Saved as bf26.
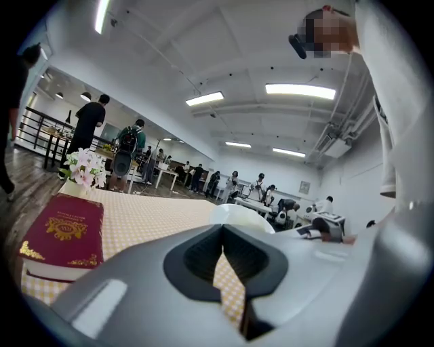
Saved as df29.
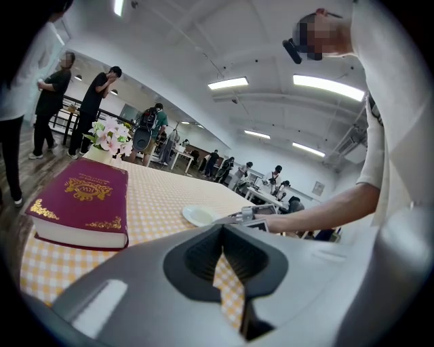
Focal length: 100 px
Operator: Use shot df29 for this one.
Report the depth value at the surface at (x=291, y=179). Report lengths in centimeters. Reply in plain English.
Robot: From where the picture was taken, the surface at (x=291, y=179) is about 388 cm away.
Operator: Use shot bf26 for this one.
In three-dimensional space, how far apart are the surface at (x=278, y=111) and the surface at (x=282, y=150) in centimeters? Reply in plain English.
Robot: The segment joining the surface at (x=278, y=111) and the surface at (x=282, y=150) has a length of 136 cm.
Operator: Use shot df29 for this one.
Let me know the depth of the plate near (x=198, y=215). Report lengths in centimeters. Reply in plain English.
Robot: The plate near (x=198, y=215) is at a depth of 36 cm.
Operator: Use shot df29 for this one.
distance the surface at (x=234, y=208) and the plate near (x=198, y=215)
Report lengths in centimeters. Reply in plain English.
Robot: From the surface at (x=234, y=208) to the plate near (x=198, y=215) it is 30 cm.
